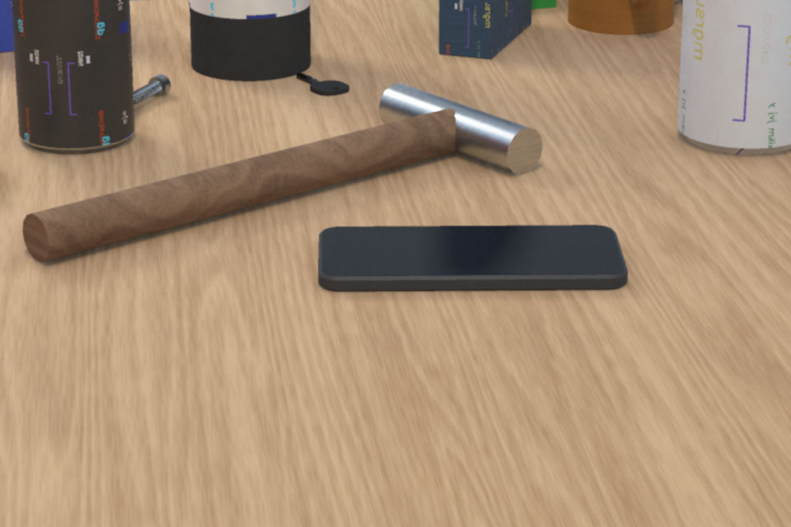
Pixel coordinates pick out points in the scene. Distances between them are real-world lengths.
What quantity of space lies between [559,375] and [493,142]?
27.8cm

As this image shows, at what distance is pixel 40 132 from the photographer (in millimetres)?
1333

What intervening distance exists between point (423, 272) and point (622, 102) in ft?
1.08

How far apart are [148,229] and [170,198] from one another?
19 mm

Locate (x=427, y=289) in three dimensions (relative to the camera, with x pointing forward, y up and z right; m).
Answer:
(1.141, -0.013, 0.015)

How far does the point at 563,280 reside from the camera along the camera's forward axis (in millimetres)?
1141

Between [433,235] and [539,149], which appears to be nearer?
[433,235]

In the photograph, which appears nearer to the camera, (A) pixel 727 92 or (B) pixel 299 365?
(B) pixel 299 365

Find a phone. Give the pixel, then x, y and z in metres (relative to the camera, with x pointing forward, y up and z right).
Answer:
(470, 258), at (1.161, 0.002, 0.037)

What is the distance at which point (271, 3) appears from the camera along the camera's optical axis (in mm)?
1457

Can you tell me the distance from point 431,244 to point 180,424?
223 millimetres

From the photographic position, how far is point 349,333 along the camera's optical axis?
109.4 cm

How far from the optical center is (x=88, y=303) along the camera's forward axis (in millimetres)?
1128

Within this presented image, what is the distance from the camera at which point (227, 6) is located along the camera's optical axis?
1456mm

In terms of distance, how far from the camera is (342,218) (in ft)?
4.07

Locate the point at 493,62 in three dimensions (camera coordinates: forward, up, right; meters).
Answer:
(1.510, 0.128, 0.062)

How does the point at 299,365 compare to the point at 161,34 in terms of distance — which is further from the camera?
the point at 161,34

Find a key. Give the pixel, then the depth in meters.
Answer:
[324, 86], 1.452 meters

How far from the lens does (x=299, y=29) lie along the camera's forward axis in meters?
1.48
